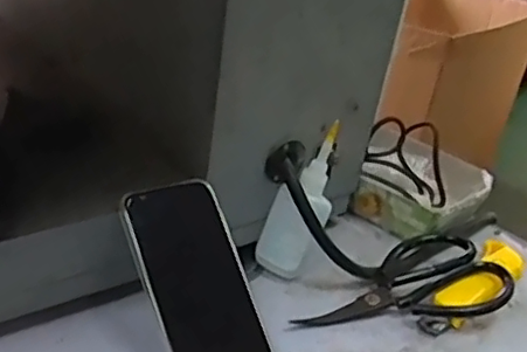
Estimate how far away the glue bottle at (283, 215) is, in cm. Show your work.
Edges: (338, 121), (264, 270)
True size across the line of sight: about 14.0 cm
Size in the image = sqrt((338 - 264)^2 + (270 - 121)^2) = 166 px
Focal length: about 670 px
Depth = focal length * true size / size in the image = 670 * 14.0 / 166 = 56.5 cm
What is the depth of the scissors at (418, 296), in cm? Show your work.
Edges: (291, 321), (512, 258)
True size across the line of sight: about 19.1 cm
Size in the image = sqrt((512 - 291)^2 + (321 - 258)^2) = 230 px
Depth = focal length * true size / size in the image = 670 * 19.1 / 230 = 55.6 cm
